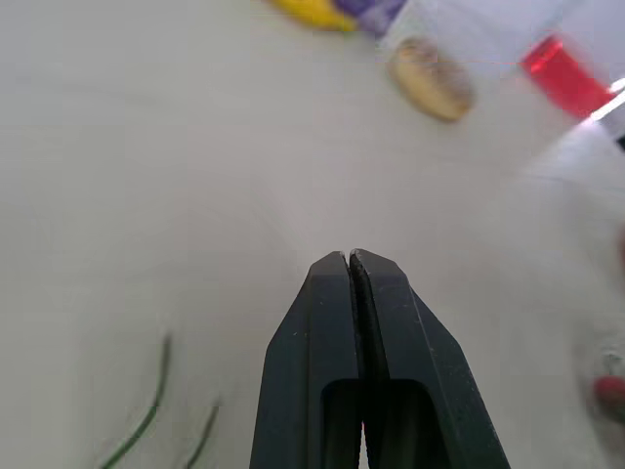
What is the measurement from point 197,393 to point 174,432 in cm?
1.5

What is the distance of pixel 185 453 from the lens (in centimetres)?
12.9

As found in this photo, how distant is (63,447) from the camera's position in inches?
4.49

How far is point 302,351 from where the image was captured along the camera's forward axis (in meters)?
0.064

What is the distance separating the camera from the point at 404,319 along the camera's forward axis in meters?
0.066

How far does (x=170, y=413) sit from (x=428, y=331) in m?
0.106

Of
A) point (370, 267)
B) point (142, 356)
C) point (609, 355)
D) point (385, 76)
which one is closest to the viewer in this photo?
point (370, 267)

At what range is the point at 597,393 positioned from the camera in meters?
0.252

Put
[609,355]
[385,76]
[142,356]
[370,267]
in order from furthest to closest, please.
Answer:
[385,76] → [609,355] → [142,356] → [370,267]

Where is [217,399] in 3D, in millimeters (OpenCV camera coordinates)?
(-36, 61, 142)

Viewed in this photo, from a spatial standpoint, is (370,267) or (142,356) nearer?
(370,267)

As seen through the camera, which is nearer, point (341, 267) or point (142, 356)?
point (341, 267)

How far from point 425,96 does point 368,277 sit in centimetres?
32.4

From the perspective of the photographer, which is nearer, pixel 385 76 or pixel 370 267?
pixel 370 267

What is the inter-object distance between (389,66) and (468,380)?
38.7 cm

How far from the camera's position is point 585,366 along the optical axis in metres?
0.274

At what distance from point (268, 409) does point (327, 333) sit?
1.5 centimetres

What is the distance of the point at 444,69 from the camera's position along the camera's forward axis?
37.9cm

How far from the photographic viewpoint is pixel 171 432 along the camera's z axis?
0.427 ft

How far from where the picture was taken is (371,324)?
0.219 ft

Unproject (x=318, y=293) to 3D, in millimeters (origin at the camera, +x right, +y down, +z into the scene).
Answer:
(1, 11, 72)

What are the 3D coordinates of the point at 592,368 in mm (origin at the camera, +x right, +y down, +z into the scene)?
(202, 98, 277)

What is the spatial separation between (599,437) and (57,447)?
292 millimetres
